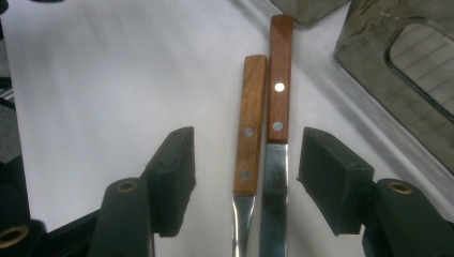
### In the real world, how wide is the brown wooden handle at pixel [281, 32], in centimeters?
around 1.3 centimeters

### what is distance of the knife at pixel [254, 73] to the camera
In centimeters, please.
around 16.1 centimeters

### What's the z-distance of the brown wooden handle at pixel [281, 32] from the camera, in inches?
around 6.5 inches

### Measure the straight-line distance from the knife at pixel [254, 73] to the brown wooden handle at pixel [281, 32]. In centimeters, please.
around 3.7 centimeters

